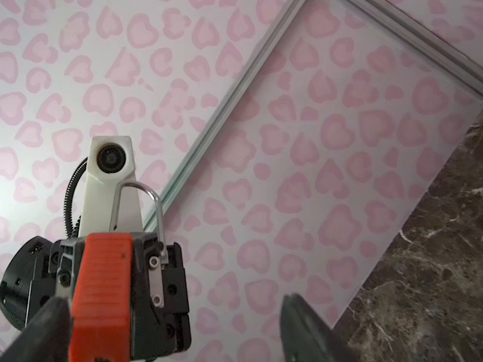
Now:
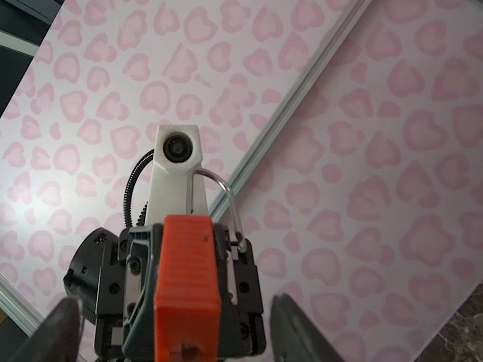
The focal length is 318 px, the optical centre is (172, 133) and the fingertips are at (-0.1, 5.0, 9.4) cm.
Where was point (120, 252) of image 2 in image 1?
[51, 265]
